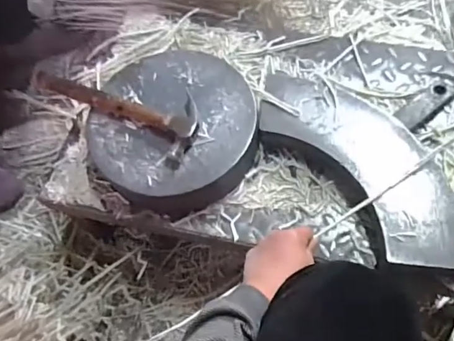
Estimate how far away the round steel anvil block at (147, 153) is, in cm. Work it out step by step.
Endpoints: (85, 134), (257, 134)
True size ~ 26.9 cm
Apparent size = 257 - 85 = 172 px
Focal length ~ 440 px
Distance from the camera = focal length * true size / apparent size = 440 * 26.9 / 172 = 68.8 cm
